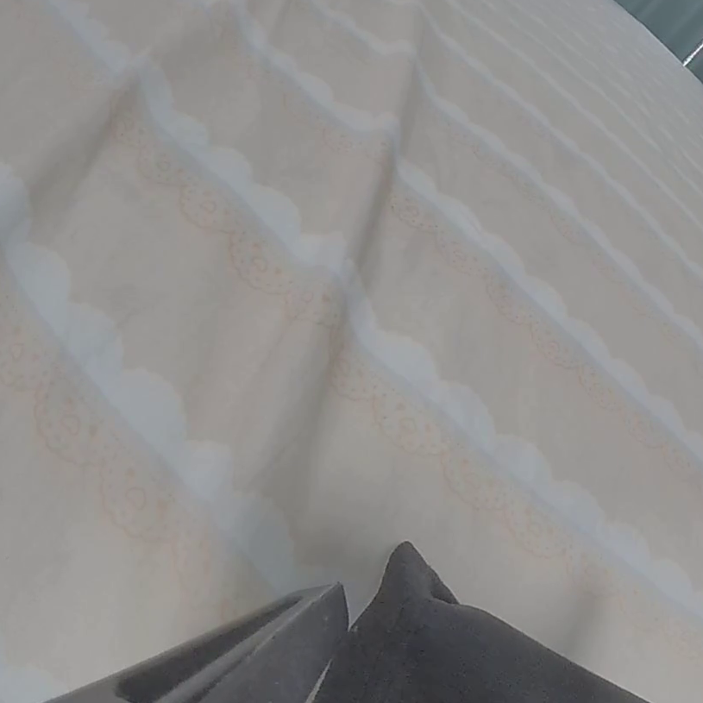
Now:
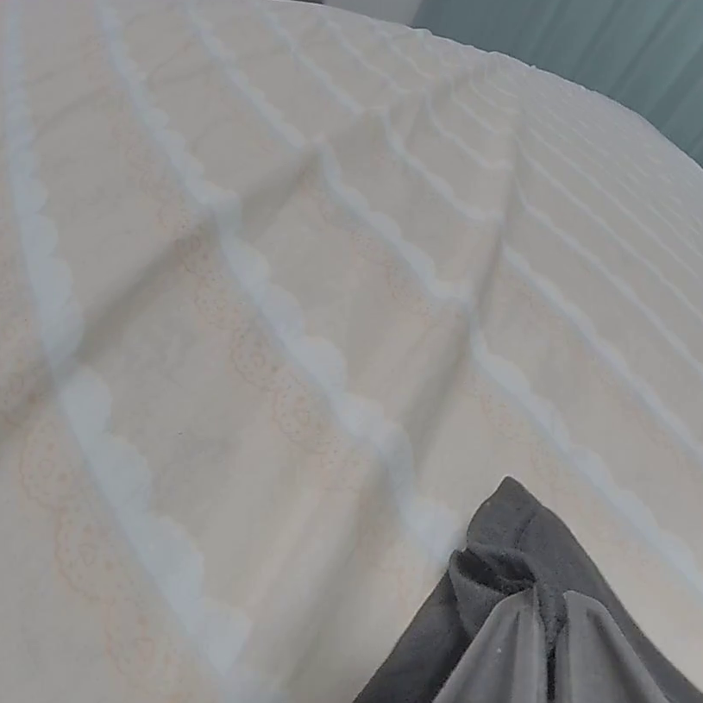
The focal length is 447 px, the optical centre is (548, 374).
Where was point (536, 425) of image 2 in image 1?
[448, 418]
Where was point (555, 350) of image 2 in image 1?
[471, 302]
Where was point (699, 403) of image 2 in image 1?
[651, 338]
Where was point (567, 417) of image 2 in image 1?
[488, 397]
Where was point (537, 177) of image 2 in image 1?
[450, 58]
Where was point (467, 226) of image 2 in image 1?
[350, 141]
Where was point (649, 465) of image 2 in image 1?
[593, 436]
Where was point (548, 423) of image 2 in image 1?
[464, 411]
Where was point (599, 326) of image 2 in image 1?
[529, 255]
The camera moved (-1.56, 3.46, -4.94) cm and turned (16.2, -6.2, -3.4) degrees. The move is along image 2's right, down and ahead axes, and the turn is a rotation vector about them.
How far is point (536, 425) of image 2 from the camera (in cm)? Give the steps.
Match in image 1: (448, 418)
Lens distortion: small
With the camera's turn undone = (448, 418) rotated by (-16.2, 6.2, 3.4) degrees = (487, 546)
Disparity in y = 546 - 425 = 121 px
Pixels from centre = 546 - 374 = 172 px
Depth = (focal length * move down - pixels from centre * move ahead) / disparity = (447 * 3.46 - 172 * (-4.94)) / 121 = (1546.62 - (-849.68)) / 121 = 2396.3 / 121 = 19.8 cm
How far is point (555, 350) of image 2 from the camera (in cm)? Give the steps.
Match in image 1: (471, 302)
Lens distortion: small
With the camera's turn undone = (471, 302) rotated by (-16.2, 6.2, 3.4) degrees = (521, 426)
Disparity in y = 426 - 350 = 76 px
Pixels from centre = 426 - 374 = 52 px
Depth = (focal length * move down - pixels from centre * move ahead) / disparity = (447 * 3.46 - 52 * (-4.94)) / 76 = (1546.62 - (-256.88)) / 76 = 1803.5 / 76 = 23.7 cm
